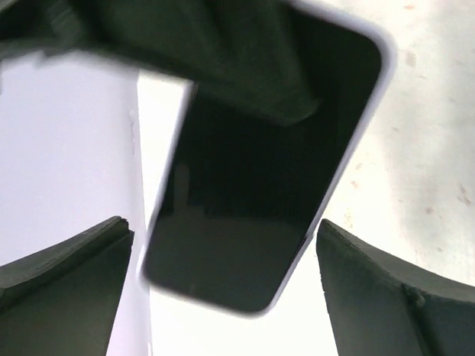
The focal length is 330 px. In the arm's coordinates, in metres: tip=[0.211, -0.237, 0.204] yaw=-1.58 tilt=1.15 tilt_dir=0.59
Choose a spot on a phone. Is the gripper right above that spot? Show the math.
Phone: at (253, 214)
Going straight down, the gripper lands at: (228, 224)
Error right in the image ≈ 0.008 m
Error up in the image ≈ 0.005 m
Image right, in the arm's axes = (cos(yaw), sin(yaw)) = (cos(-1.58), sin(-1.58)) = (-0.009, -1.000)
Image up, in the arm's axes = (-sin(yaw), cos(yaw)) = (1.000, -0.009)
Move = error right × image right + error up × image up = 0.008 × (-0.009, -1.000) + 0.005 × (1.000, -0.009) = (0.005, -0.008) m
Target = tip + move = (0.211, -0.237) + (0.005, -0.008) = (0.216, -0.245) m
Distance to move = √(0.005² + (-0.008)²) = 0.009 m
Lined up (within 0.02 m)? 0.009 < 0.02, so yes
